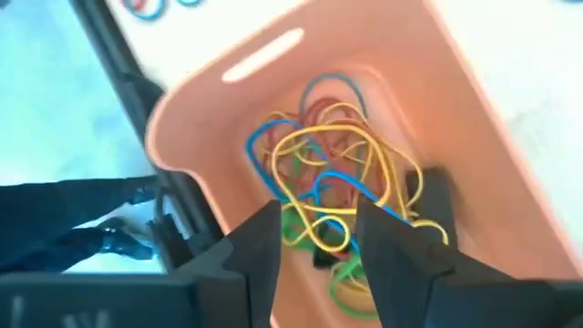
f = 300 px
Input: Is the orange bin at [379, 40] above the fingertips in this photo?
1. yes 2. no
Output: 1
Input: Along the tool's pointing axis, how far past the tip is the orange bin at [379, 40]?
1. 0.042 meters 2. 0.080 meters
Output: 2
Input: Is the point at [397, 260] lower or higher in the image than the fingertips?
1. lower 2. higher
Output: 1
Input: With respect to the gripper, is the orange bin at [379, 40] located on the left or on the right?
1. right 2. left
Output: 1
